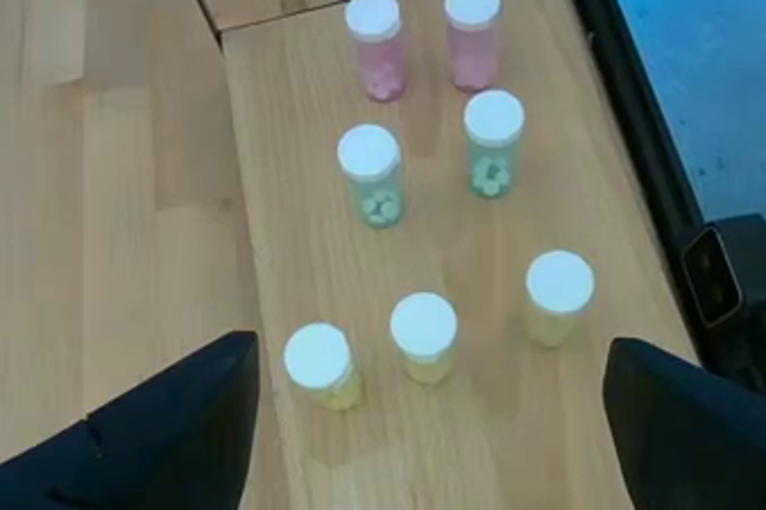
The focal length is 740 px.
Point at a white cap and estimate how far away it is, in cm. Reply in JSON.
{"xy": [560, 275], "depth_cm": 29.6}
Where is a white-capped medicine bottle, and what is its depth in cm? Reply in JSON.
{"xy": [370, 155], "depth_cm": 32.8}
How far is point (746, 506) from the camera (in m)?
0.072
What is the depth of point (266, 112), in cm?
42.0
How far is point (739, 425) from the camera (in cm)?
7.5
